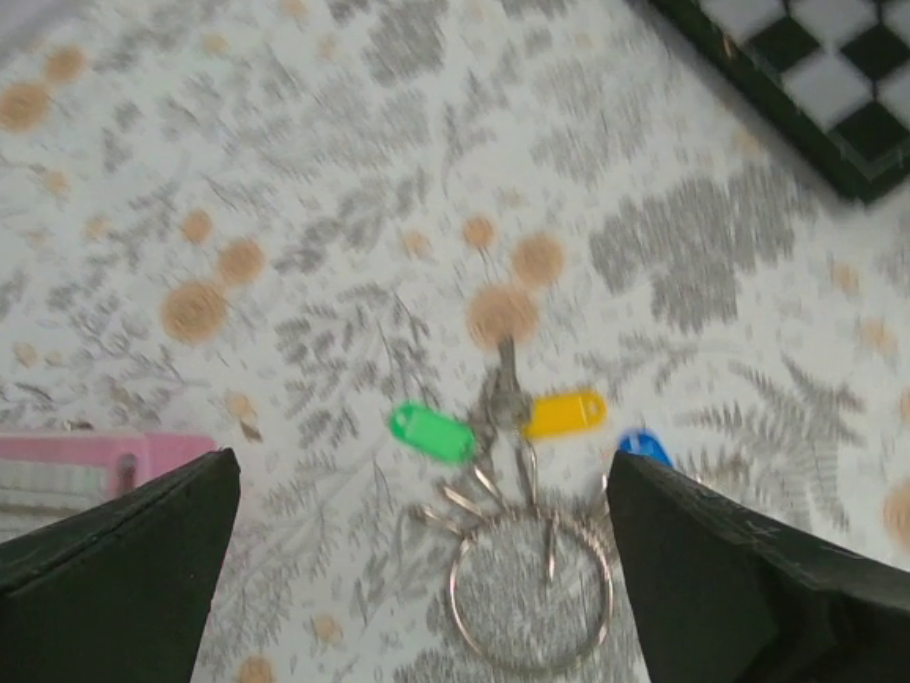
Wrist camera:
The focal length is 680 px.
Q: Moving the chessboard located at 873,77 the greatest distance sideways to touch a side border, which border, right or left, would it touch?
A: Left
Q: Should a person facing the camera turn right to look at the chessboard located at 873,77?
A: No
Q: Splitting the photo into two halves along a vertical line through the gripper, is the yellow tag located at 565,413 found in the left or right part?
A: Right
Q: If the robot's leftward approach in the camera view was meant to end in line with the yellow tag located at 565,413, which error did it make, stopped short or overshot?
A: Overshot
